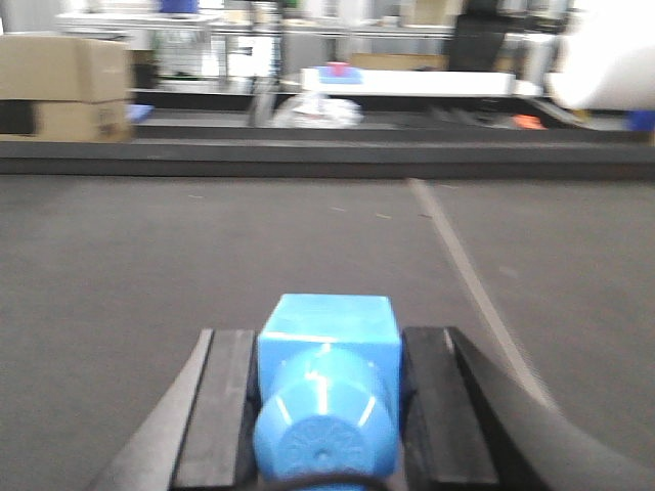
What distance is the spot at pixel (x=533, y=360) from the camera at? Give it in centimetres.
I'd say 63.4cm.
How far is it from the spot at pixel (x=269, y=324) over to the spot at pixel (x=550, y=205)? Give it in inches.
About 41.3in, straight-line.
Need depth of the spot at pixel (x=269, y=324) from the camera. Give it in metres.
Maybe 0.117m.
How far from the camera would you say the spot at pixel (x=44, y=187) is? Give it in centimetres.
106.7cm.
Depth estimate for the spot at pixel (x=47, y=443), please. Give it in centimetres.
Looks like 51.4cm.
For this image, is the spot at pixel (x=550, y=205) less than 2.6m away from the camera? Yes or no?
yes
